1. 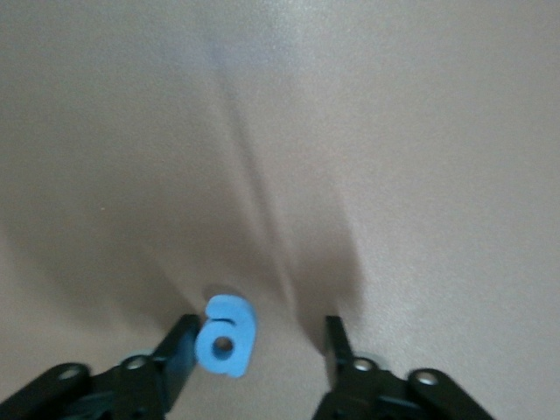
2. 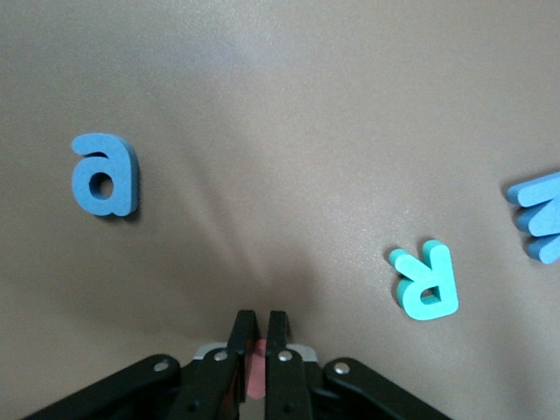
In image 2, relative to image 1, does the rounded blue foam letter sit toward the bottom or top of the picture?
top
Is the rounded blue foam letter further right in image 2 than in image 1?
no
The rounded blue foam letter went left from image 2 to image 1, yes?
no
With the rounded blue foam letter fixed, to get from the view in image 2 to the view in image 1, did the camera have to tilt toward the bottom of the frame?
no
